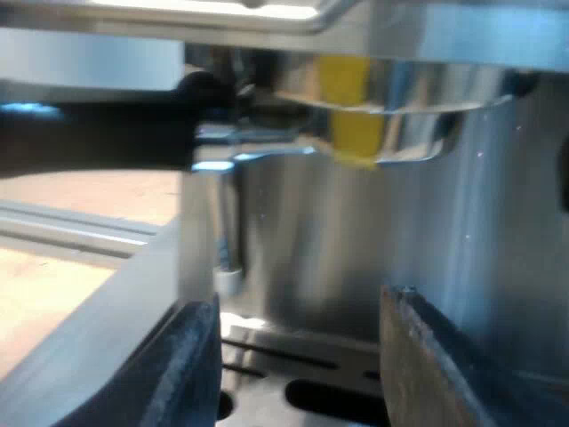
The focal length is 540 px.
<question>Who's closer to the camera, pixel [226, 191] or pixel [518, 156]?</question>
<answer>pixel [518, 156]</answer>
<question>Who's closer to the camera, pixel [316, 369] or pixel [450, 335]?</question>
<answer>pixel [450, 335]</answer>
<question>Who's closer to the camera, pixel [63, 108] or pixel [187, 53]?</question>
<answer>pixel [63, 108]</answer>
